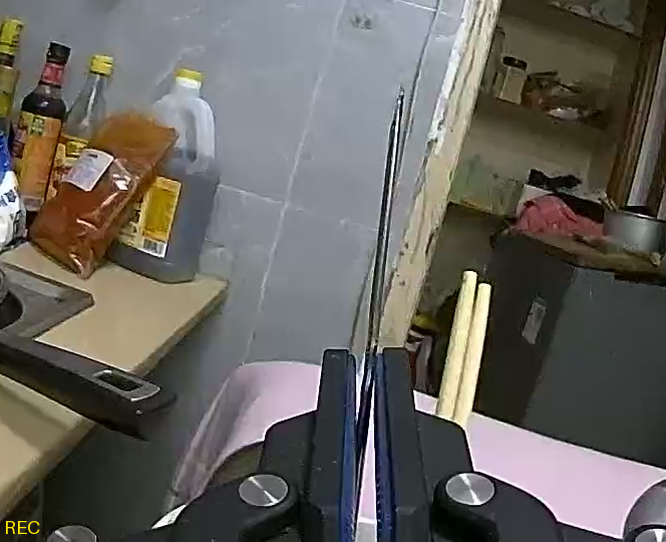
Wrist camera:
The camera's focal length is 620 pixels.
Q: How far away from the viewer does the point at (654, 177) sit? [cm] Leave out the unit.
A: 185.6
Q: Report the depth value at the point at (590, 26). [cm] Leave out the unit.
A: 197.4
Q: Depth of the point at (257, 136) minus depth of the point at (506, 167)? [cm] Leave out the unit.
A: -130.4
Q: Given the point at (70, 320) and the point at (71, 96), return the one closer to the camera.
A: point at (70, 320)
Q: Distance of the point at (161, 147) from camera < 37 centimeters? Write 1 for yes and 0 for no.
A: 0
